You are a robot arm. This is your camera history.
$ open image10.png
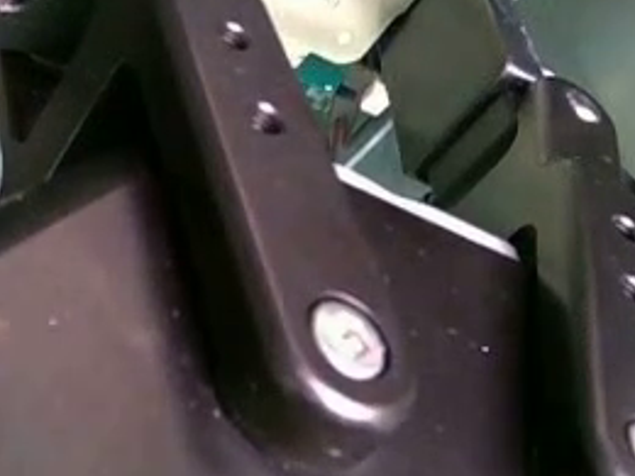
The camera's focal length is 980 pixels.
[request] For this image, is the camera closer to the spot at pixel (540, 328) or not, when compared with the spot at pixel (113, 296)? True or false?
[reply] false
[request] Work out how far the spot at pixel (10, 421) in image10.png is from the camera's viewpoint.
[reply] 5.3 cm
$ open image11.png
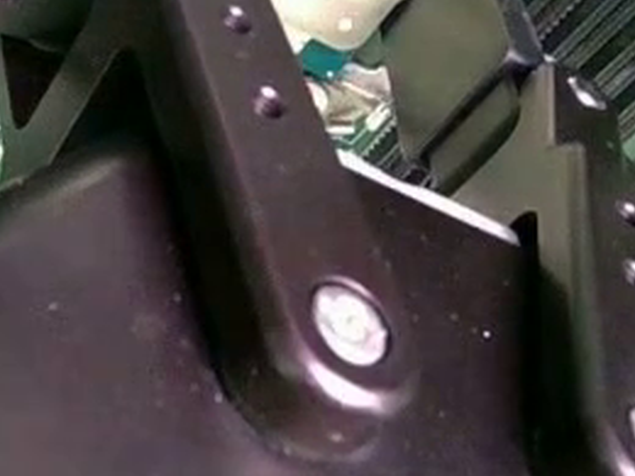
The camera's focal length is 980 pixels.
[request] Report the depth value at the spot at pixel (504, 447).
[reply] 7.3 cm
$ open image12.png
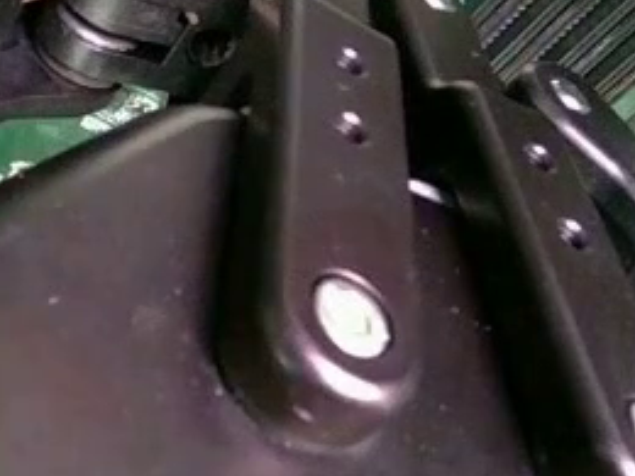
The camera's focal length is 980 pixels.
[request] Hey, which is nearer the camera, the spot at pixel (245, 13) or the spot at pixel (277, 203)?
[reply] the spot at pixel (277, 203)
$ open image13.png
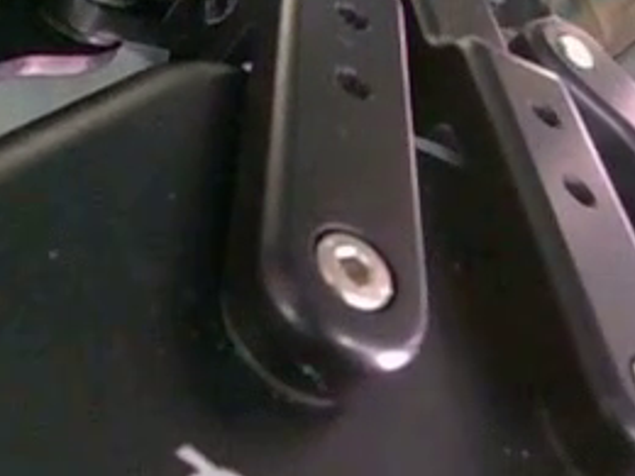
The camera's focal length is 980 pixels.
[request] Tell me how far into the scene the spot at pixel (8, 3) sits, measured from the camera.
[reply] 10.0 cm
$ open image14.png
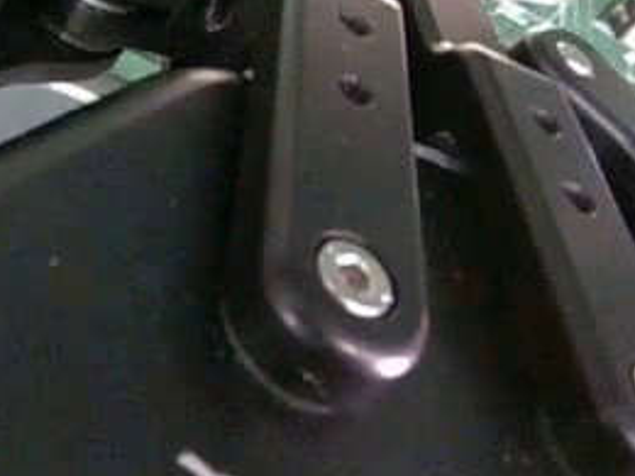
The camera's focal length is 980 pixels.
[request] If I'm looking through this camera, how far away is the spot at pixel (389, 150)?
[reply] 7.9 cm
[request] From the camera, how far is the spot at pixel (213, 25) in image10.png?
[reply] 7.8 cm
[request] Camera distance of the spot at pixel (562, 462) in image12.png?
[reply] 7.0 cm
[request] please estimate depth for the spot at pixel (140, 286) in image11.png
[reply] 6.3 cm
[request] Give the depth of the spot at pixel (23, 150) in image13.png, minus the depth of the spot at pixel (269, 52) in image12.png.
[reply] -2.1 cm
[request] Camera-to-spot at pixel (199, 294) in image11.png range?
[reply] 6.5 cm
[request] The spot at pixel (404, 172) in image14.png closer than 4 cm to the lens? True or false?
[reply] false
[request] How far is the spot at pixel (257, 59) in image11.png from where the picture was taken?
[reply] 7.7 cm
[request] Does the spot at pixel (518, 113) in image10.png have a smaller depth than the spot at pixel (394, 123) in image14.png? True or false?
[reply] false
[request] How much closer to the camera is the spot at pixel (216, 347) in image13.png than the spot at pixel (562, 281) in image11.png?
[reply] 2.1 cm
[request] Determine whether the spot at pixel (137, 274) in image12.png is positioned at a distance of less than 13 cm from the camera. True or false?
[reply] true
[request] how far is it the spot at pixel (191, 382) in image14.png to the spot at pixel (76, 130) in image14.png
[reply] 2.3 cm
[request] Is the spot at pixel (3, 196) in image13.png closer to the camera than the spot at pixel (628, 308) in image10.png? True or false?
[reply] true
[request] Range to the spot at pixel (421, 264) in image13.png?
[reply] 7.2 cm
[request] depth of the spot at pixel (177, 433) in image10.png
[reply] 5.9 cm
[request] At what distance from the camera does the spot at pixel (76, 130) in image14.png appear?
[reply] 7.2 cm
